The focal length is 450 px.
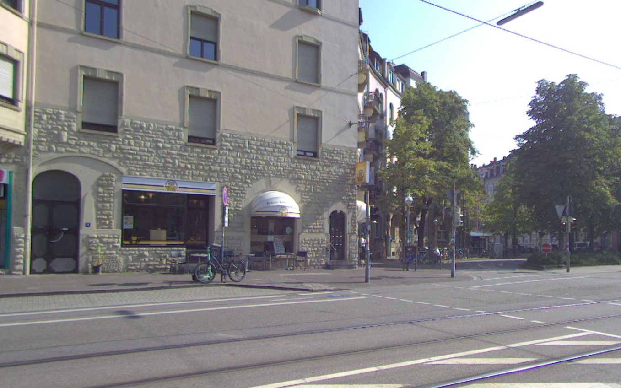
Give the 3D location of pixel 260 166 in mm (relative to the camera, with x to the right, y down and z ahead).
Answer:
(-2205, -1164, 20567)

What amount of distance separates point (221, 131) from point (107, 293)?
897 cm

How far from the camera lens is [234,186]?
19.9 metres

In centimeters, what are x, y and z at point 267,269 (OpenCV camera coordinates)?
(-176, 301, 1862)

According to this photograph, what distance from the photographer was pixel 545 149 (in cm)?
3087

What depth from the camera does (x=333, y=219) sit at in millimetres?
25509

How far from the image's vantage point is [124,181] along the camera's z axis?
17.8m

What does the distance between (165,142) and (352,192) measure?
359 inches

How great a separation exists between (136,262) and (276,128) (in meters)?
8.22

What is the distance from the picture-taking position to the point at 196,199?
2458 centimetres

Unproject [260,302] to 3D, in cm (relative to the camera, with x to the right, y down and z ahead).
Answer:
(-121, 253, 1083)

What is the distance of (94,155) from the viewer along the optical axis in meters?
17.4

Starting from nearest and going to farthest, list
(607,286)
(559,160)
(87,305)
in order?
1. (87,305)
2. (607,286)
3. (559,160)

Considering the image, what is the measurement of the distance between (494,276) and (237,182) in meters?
11.7

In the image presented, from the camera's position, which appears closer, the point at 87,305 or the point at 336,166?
the point at 87,305

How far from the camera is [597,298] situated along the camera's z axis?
1099 centimetres

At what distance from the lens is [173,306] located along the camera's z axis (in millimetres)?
10391

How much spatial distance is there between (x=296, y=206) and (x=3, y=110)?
11.4 metres

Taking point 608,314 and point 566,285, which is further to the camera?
point 566,285

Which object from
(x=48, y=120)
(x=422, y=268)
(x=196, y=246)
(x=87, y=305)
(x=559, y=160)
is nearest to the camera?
(x=87, y=305)

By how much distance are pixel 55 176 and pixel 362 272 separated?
11690 millimetres

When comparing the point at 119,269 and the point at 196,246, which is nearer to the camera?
the point at 119,269

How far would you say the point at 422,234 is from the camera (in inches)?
1891
